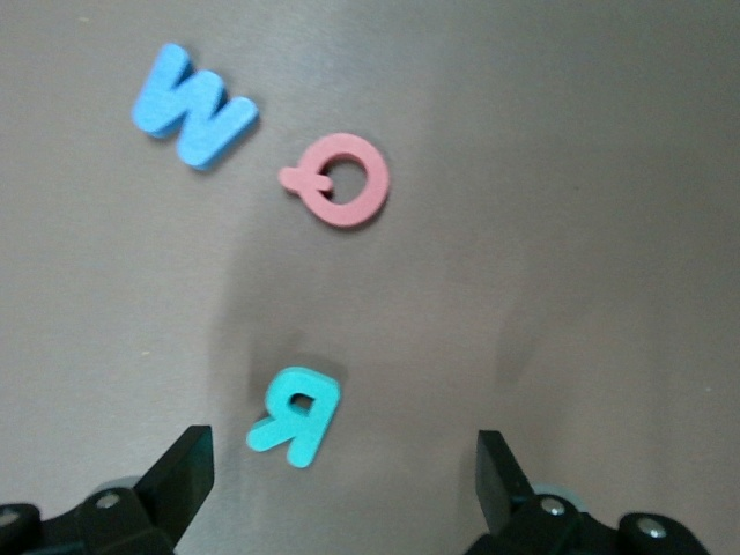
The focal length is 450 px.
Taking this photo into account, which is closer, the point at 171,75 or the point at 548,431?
the point at 171,75

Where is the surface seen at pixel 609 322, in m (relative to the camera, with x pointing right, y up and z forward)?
(0.092, -0.015, 0.174)

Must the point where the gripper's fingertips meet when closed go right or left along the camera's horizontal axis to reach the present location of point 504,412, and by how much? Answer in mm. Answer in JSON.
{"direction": "right", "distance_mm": 62}

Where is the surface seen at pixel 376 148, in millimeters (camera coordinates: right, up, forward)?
(1, 50, 167)

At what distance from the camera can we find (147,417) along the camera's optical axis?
170 mm

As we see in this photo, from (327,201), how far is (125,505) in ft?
0.351

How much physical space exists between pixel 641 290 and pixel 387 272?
0.326 ft

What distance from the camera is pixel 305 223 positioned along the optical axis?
0.550ft

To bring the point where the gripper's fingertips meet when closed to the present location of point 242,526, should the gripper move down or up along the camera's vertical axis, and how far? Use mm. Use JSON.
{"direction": "down", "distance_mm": 33}

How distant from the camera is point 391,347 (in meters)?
0.172

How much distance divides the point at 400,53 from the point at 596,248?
0.104 m

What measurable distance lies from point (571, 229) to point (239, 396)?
14.2cm

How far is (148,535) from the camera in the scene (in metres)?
0.086

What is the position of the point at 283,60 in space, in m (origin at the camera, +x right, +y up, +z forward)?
(-0.033, 0.082, 0.164)

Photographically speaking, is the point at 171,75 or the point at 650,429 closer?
the point at 171,75

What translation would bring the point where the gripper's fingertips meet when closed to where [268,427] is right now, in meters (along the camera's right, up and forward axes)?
(-0.028, 0.009, 0.001)

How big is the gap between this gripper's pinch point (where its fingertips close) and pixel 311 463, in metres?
0.018

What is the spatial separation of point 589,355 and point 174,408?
0.531ft

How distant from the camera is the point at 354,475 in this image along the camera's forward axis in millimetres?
175

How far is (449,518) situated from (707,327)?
0.127 meters

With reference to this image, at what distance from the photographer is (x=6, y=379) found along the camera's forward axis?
0.167 m

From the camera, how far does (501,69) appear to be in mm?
167

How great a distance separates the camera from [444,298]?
171mm

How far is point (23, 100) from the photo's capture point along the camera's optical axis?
6.36 inches
